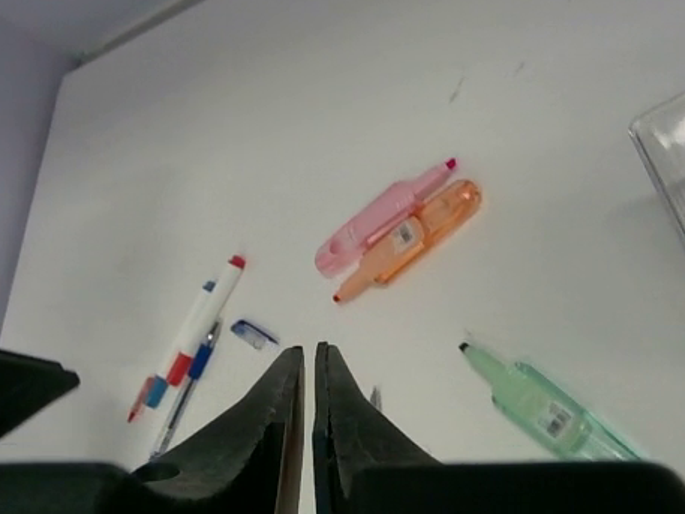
Which has more distance from the camera: pixel (135, 68) or pixel (200, 152)?
Answer: I'd go with pixel (135, 68).
Which has more distance from the camera: pixel (72, 35) or pixel (624, 307)?
Answer: I'd go with pixel (72, 35).
Which has more distance from the camera: pixel (165, 298) or pixel (667, 92)?
Answer: I'd go with pixel (165, 298).
What depth does the camera see pixel (520, 110) at? (in cm) Round it.
Answer: Close to 35 cm.
Pixel (520, 110) to pixel (165, 298), how far? (in cm) Round it.
Answer: My estimate is 34 cm.
how far pixel (667, 92) from pixel (200, 152)
(in cm) Round it.
Answer: roughly 39 cm
